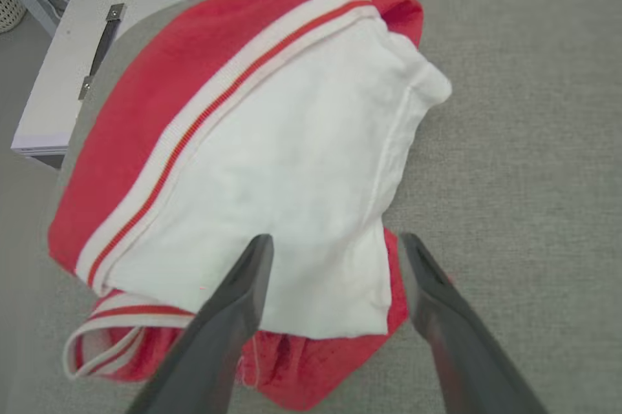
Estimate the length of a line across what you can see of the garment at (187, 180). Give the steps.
Physical size ≈ 12.7 cm
Endpoints: (77, 164), (383, 209)
Size in the image = √((383 − 77)² + (209 − 164)²) = 309 px
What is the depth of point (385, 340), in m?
0.135
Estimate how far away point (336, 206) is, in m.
0.125
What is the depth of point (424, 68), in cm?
13.2
